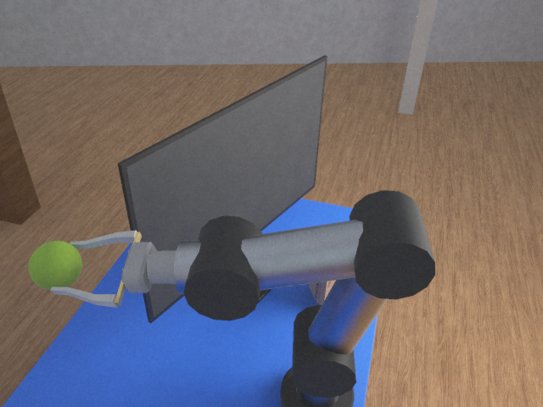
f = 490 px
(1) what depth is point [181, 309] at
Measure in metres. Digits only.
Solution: 1.15
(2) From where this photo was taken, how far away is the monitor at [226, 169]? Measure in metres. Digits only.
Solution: 0.99
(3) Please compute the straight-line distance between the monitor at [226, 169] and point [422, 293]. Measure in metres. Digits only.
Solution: 1.38
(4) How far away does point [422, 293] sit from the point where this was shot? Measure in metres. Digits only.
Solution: 2.07
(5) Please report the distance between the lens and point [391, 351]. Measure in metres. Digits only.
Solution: 1.83
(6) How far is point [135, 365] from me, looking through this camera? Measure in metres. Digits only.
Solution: 1.03
